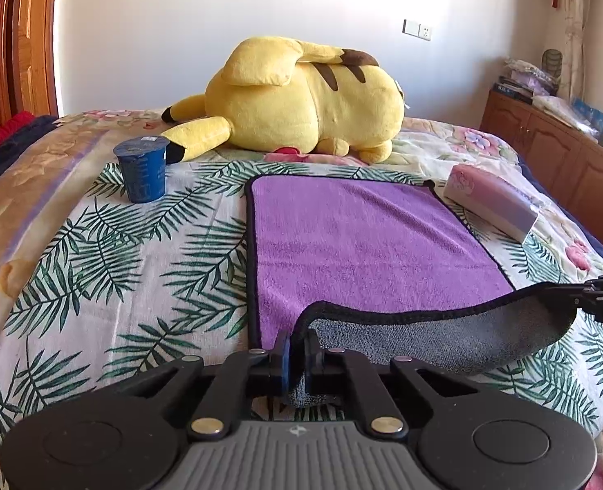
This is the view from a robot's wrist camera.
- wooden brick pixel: No wooden brick in this image.
